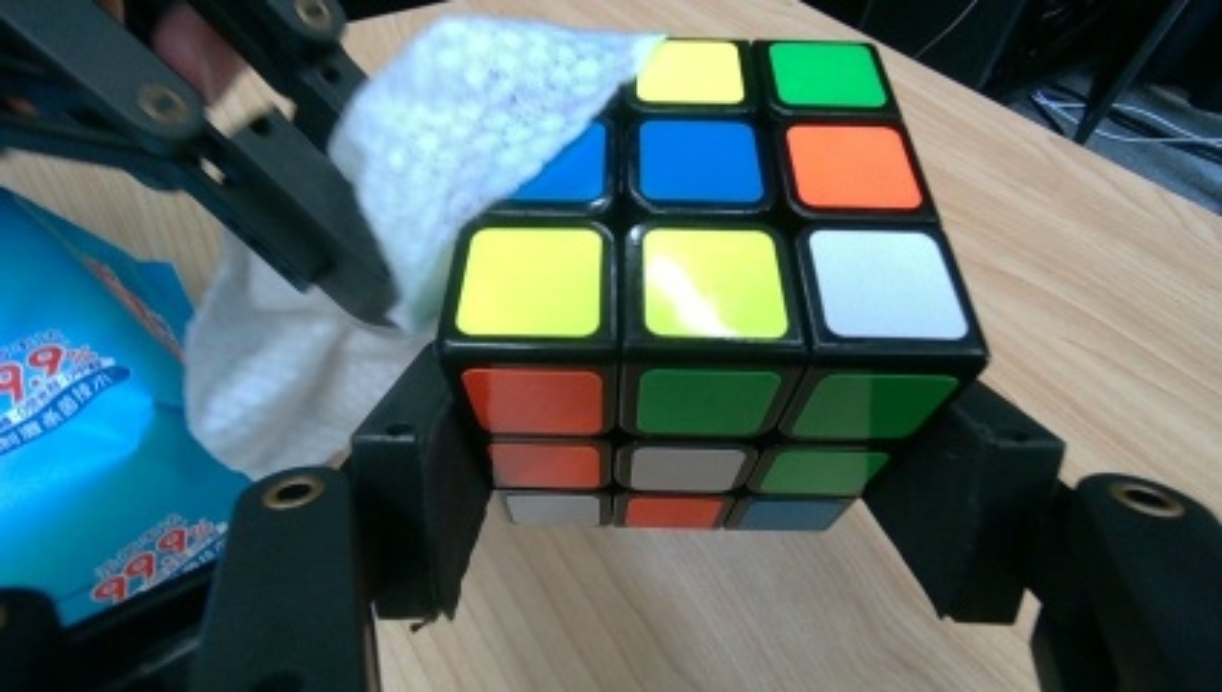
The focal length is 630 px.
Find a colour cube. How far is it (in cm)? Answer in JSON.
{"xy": [710, 338], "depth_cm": 5.6}
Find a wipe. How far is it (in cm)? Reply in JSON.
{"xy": [494, 90], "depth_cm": 8.3}
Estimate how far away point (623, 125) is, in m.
0.074
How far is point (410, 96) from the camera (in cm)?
8.5
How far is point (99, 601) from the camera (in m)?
0.139
